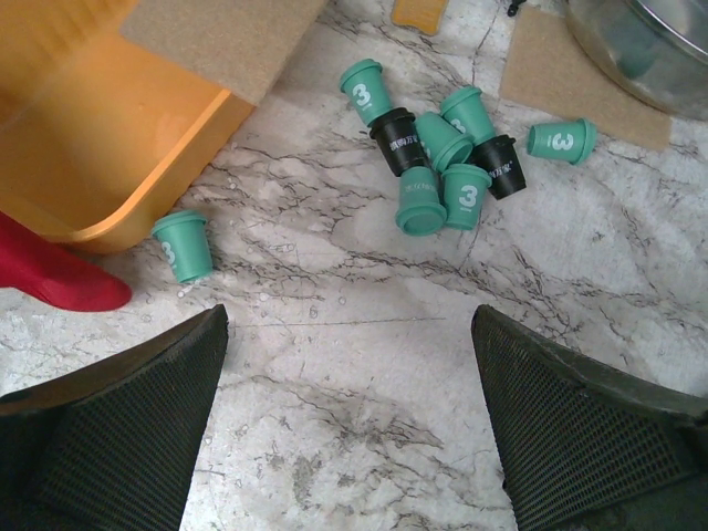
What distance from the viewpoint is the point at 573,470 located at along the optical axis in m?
0.082

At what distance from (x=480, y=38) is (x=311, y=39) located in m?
0.149

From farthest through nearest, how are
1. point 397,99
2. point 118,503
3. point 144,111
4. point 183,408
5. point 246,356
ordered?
1. point 397,99
2. point 144,111
3. point 246,356
4. point 183,408
5. point 118,503

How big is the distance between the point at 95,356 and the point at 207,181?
142mm

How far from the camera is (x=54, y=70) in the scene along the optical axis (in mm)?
324

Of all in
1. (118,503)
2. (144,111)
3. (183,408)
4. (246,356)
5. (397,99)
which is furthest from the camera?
(397,99)

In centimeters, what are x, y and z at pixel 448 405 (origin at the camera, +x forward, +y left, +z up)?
(29.9, -6.3, -9.5)

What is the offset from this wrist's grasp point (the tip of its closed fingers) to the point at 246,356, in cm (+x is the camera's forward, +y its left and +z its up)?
(14.4, 6.9, -4.2)

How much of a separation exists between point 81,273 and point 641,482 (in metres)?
0.262

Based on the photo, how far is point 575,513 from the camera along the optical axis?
82 mm

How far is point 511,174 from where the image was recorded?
12.50 inches

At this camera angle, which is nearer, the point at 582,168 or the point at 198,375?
the point at 198,375

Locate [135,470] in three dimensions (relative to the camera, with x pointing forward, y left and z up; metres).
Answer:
(0.086, 0.044, -0.040)

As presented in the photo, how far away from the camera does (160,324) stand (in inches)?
11.52

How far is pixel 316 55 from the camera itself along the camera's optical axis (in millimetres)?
358

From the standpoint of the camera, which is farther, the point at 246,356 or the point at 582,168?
the point at 582,168

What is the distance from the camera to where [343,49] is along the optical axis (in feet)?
1.188

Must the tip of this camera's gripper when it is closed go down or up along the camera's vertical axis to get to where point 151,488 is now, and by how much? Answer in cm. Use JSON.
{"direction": "down", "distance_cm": 2.9}

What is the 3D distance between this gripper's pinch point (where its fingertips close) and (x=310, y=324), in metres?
0.158

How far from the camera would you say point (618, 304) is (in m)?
0.330

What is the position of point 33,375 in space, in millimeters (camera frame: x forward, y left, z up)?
(277, 208, -69)

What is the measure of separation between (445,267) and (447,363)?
70mm

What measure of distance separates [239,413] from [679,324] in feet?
1.092

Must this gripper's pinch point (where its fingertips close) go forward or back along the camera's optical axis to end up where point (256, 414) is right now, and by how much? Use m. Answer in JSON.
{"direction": "forward", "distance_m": 0.136}

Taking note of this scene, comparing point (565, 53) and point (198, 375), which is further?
point (565, 53)

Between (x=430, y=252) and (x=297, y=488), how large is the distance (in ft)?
0.608

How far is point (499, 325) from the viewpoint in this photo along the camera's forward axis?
0.403ft
